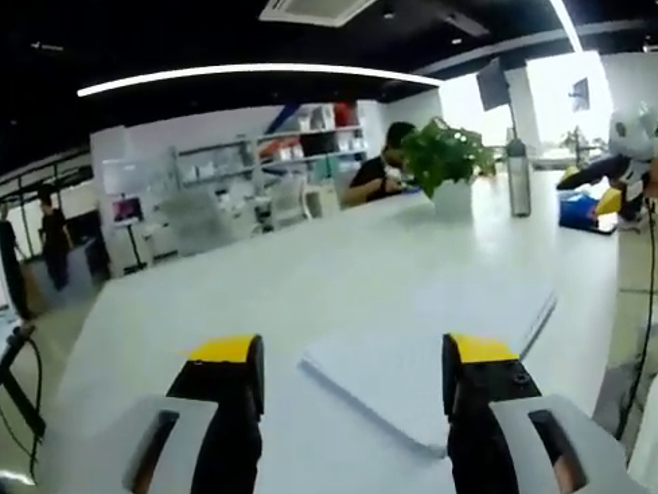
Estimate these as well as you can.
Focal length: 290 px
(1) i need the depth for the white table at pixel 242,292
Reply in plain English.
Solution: Its depth is about 0.63 m.
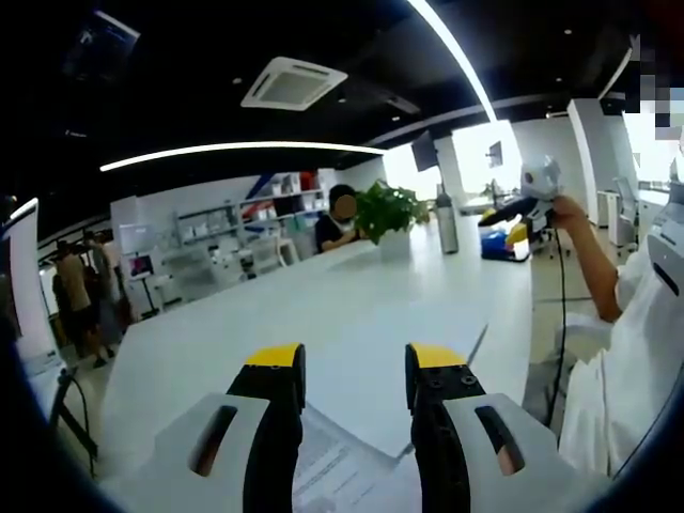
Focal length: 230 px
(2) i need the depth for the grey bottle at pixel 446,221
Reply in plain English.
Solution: Its depth is about 0.83 m.
